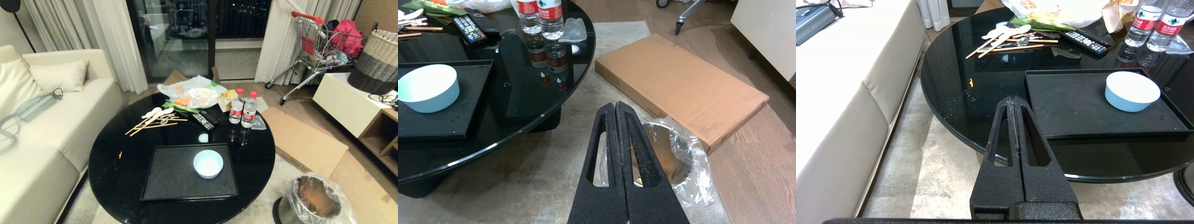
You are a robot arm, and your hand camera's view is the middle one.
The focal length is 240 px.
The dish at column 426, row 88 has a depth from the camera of 53.1 centimeters.
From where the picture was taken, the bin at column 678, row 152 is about 59.9 centimeters away.
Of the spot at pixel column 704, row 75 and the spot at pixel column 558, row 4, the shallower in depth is the spot at pixel column 558, row 4.
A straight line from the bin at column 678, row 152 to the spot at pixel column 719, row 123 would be 47.3 centimeters long.
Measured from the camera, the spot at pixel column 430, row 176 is 42.0 centimeters away.
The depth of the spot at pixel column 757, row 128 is 106.0 centimeters.
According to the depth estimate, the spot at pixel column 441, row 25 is 76.8 centimeters from the camera.
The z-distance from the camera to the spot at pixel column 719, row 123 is 96.7 centimeters.
